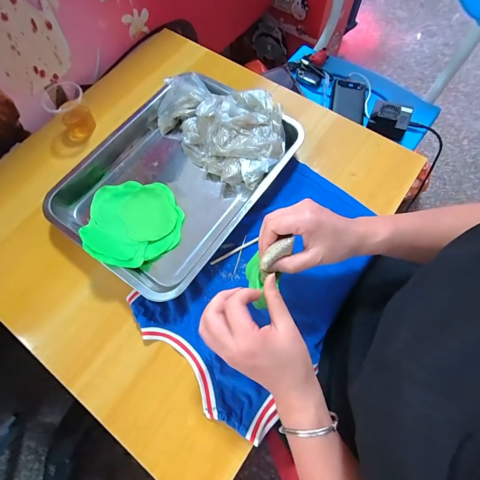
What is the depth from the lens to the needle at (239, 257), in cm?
39.5
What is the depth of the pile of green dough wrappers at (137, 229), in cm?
39.7
